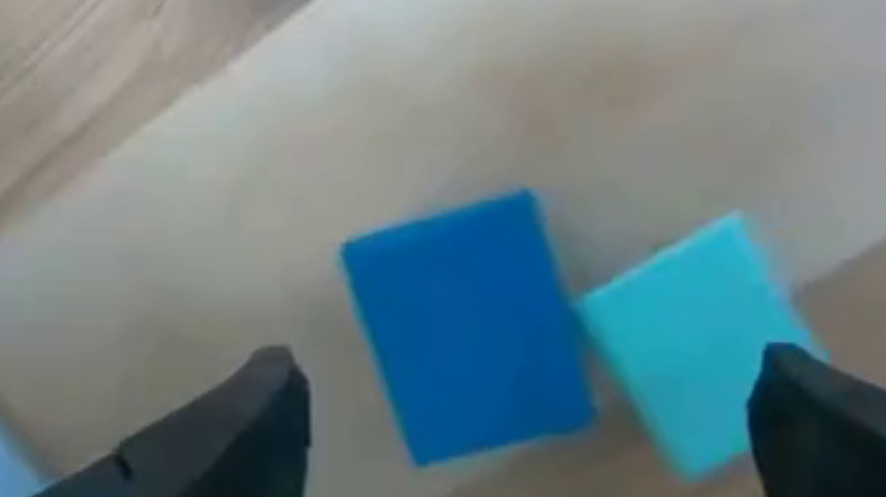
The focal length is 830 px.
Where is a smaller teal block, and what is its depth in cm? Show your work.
Location: (694, 341)
Opposite edges: (628, 395), (788, 302)
Span in the image = √((788 - 628)² + (395 - 302)²) = 185 px
True span ≈ 2.9 cm
Distance from the camera = focal length × true span / span in the image = 830 × 2.9 / 185 = 13.0 cm
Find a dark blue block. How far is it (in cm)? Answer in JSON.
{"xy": [465, 325], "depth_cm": 12.9}
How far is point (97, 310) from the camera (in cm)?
15.0
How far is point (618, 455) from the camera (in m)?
0.158
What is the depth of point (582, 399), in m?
0.131
